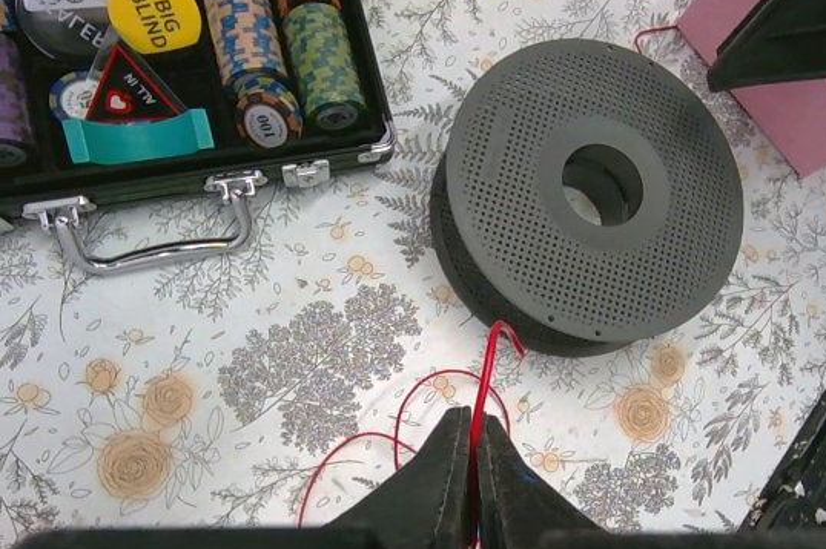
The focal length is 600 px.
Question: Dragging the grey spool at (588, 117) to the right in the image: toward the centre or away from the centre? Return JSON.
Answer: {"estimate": "away from the centre"}

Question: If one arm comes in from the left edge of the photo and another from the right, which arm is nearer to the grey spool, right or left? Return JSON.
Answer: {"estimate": "right"}

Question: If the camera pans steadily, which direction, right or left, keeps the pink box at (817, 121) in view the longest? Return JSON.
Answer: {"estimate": "right"}

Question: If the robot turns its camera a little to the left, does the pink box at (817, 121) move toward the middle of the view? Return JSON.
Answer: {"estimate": "no"}

